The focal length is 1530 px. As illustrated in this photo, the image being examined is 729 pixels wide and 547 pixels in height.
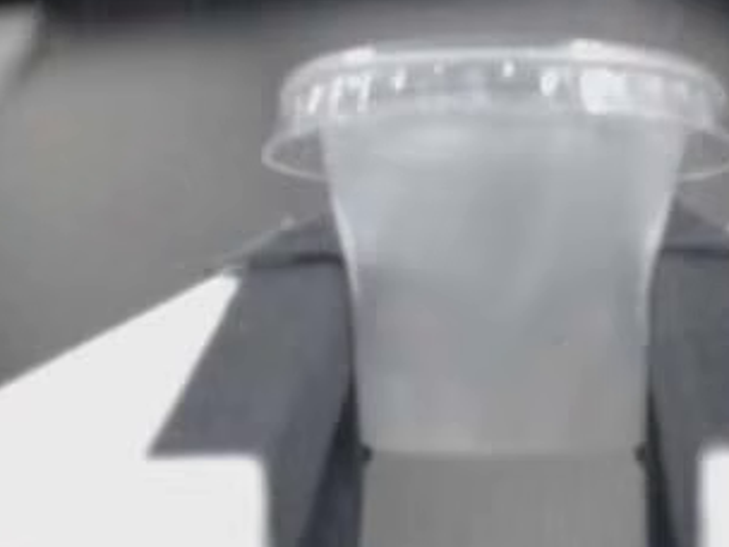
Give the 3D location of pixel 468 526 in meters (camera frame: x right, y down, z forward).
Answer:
(0.021, 0.051, 0.306)

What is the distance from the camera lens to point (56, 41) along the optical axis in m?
0.577

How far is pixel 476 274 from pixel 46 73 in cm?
47.5

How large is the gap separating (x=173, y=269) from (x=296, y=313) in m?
0.329

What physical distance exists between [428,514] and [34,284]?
163 millimetres

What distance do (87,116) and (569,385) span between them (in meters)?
0.433

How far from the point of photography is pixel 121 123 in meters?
0.504

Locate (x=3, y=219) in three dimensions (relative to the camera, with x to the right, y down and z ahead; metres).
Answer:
(-0.108, -0.016, 0.466)

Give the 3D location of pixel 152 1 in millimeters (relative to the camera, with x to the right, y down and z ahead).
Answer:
(-80, -104, 587)

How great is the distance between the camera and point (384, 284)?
0.327 ft

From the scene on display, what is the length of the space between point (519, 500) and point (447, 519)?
1.5 centimetres

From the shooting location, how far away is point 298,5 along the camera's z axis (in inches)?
21.72

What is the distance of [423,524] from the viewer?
1.018 ft

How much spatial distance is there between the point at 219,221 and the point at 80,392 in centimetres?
35.6

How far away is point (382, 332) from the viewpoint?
0.100m

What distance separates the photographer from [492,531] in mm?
304

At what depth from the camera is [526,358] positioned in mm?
99

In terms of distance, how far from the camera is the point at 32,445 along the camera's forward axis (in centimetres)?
7.6
